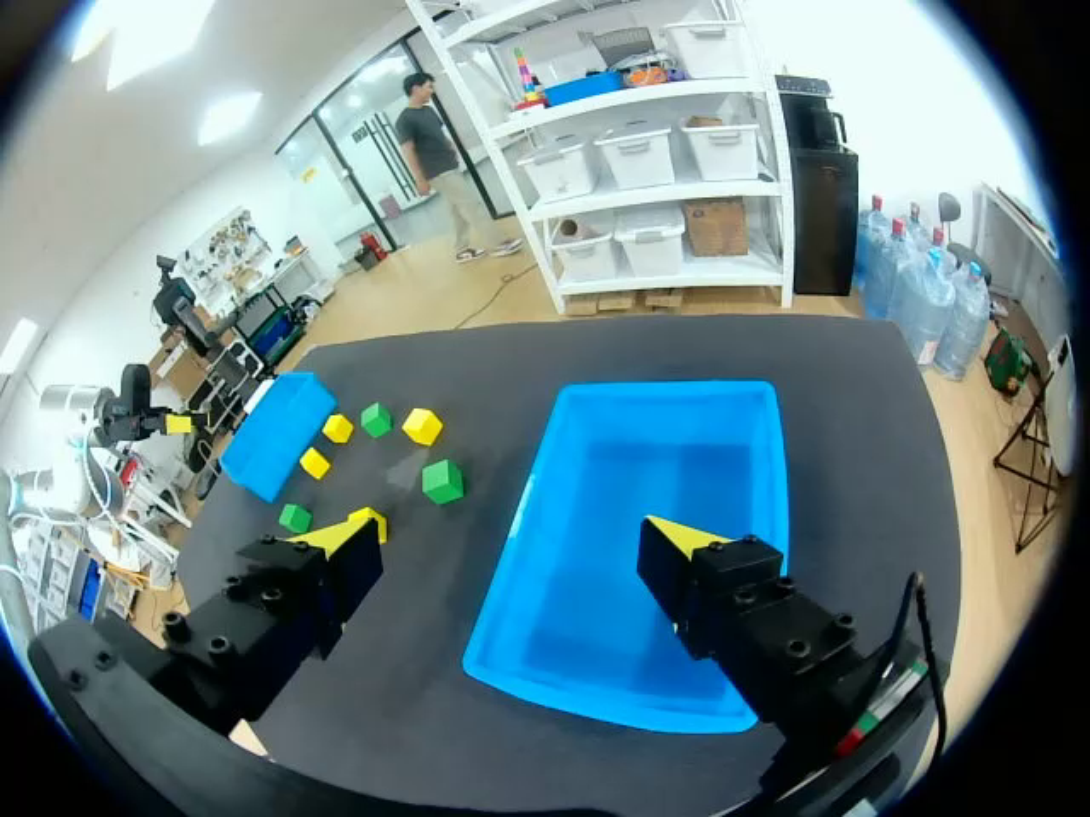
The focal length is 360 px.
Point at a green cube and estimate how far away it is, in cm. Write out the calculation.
Position in the image: (445, 485)
Endpoints: (422, 489), (463, 475)
Size in pixels = √((463 − 422)² + (489 − 475)²) = 43 px
True size ≈ 4.3 cm
Distance from the camera = focal length × true size ÷ size in pixels = 360 × 4.3 ÷ 43 = 36.0 cm
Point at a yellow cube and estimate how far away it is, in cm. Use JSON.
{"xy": [421, 426], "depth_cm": 40.6}
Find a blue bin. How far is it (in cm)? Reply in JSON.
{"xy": [266, 446], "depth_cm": 45.1}
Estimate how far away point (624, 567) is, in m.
0.243
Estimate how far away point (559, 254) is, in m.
1.502
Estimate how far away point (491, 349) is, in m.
0.502
